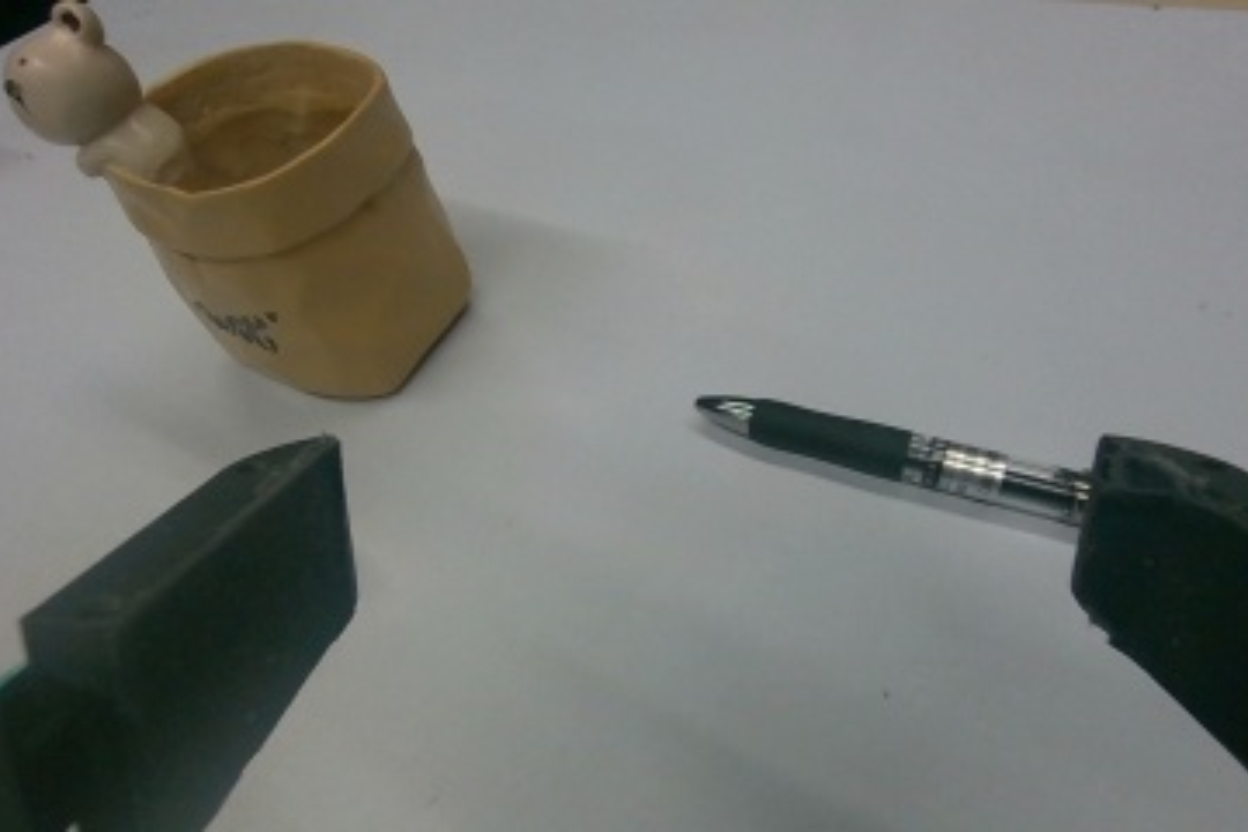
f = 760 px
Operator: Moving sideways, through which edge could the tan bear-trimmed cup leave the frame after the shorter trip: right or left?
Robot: left
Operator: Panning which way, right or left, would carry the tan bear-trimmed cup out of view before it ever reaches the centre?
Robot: right
